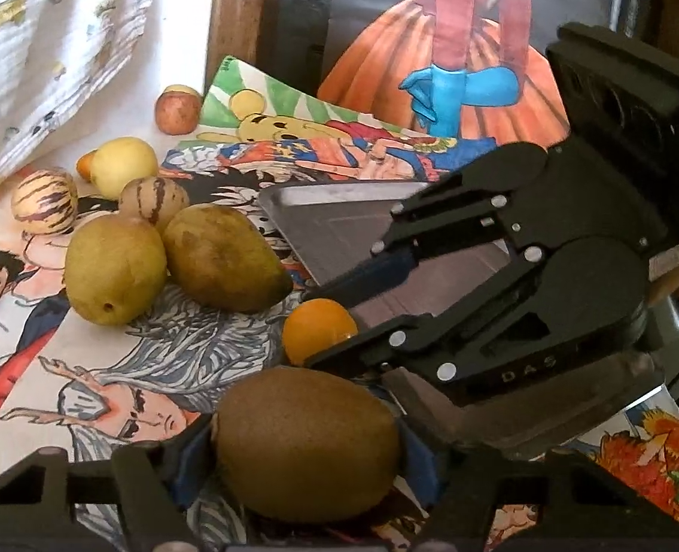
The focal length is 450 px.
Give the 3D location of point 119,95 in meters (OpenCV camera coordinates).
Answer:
(-0.273, -0.237, 0.482)

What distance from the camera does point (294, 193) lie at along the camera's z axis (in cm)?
38.5

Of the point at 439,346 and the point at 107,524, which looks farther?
the point at 439,346

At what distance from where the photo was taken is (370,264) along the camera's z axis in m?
0.214

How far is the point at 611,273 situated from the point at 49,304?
0.899 ft

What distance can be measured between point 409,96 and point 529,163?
0.731 m

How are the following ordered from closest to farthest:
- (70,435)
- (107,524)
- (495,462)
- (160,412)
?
(495,462) < (107,524) < (70,435) < (160,412)

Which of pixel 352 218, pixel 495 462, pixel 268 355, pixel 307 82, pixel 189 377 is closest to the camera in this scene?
pixel 495 462

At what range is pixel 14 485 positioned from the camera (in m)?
0.064

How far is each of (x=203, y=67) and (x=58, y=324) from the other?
1.778ft

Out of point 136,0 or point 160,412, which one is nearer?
point 160,412

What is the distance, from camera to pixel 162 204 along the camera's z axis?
0.886ft

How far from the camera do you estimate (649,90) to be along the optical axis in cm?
11.2

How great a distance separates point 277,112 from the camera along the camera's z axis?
638mm

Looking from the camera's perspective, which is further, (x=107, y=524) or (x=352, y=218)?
(x=352, y=218)

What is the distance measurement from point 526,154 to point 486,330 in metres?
0.102

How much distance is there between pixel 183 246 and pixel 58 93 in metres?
0.242

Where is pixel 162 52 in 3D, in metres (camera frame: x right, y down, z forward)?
(-0.262, -0.350, 0.580)

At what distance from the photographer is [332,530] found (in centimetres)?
13.6

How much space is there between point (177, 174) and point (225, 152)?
0.230 feet

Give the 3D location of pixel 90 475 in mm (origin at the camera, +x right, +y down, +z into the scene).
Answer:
(-56, 44, 81)

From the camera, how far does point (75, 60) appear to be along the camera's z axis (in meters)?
0.318

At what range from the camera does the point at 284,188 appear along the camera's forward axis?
0.382m
